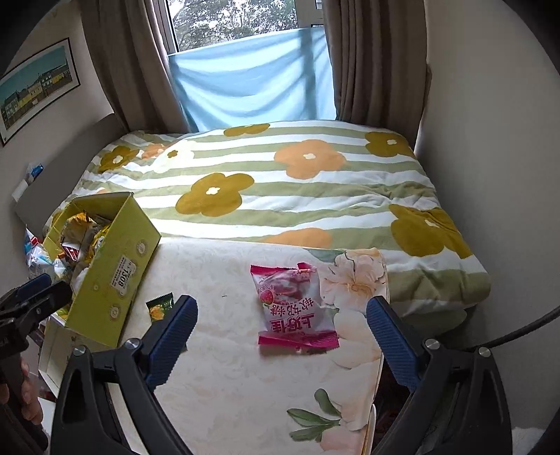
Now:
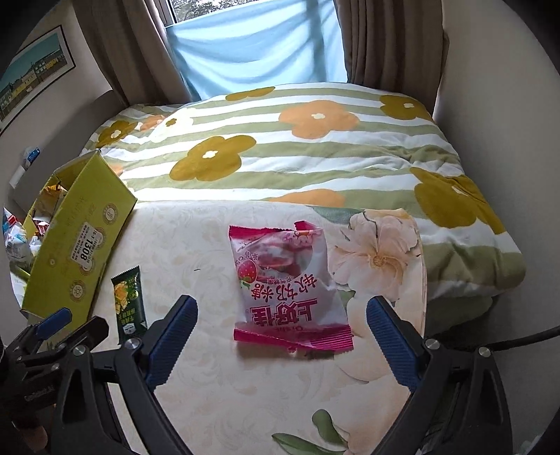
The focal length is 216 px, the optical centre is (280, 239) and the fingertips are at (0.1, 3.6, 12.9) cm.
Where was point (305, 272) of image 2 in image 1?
[305, 296]
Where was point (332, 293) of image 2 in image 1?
[323, 310]
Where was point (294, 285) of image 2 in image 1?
[299, 305]
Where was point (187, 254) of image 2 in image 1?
[214, 284]
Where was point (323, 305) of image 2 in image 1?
[318, 318]
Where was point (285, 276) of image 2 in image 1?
[292, 299]
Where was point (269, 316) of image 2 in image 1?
[282, 326]
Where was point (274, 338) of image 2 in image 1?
[286, 340]
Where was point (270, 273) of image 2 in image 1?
[282, 297]
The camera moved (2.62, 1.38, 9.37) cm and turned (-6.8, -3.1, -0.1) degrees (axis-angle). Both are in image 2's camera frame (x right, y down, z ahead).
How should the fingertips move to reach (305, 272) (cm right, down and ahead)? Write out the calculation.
Same point in image 1: (305, 296)
Lens distortion: too large to triangulate
Estimated depth: about 17.8 cm
Right of the camera = (x - centre x) * depth / focal length = (305 - 280) * 17.8 / 216 = 2.1 cm
Down from the camera = (y - centre y) * depth / focal length = (272 - 239) * 17.8 / 216 = 2.7 cm
From the fingertips = (right, down, depth) - fingertips = (2.1, 2.7, 17.8) - (0.1, 3.6, 12.9) = (2.0, -0.9, 4.9) cm
Between the fingers? no
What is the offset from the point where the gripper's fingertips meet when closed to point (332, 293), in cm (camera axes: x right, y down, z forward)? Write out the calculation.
Same point in image 1: (323, 310)
Lens distortion: too large to triangulate
Estimated depth: about 17.5 cm
Right of the camera: about 4.4 cm
Down from the camera: about 4.6 cm
From the fingertips = (right, down, depth) - fingertips = (4.4, 4.6, 17.5) - (0.1, 3.6, 12.9) = (4.3, 1.0, 4.6) cm
Between the fingers? no
